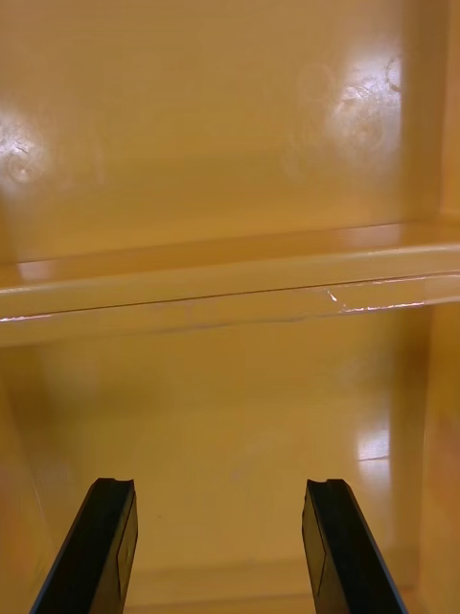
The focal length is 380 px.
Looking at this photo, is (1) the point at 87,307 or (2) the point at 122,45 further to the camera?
(2) the point at 122,45

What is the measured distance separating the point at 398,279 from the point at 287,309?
0.055 m

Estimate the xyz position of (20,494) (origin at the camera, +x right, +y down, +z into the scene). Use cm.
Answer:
(-15.0, 14.0, 27.9)

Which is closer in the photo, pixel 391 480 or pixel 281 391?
pixel 281 391

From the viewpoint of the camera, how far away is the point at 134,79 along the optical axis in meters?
0.215

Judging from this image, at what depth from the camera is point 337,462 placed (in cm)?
28.6

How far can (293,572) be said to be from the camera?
0.315 meters

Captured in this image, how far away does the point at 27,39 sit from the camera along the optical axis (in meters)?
0.209

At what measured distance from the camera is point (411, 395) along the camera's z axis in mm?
271

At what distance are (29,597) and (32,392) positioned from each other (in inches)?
6.03

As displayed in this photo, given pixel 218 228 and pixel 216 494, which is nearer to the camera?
pixel 218 228

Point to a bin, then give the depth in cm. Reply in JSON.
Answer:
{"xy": [231, 145], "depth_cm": 22.5}

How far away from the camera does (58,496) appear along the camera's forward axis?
0.962 feet

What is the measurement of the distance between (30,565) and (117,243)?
0.252 meters

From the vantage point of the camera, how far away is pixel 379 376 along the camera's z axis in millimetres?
266

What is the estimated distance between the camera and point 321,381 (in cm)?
26.7

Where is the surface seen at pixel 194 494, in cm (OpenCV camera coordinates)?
(-2.2, 14.6, 29.3)

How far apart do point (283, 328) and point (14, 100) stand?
8.44 inches
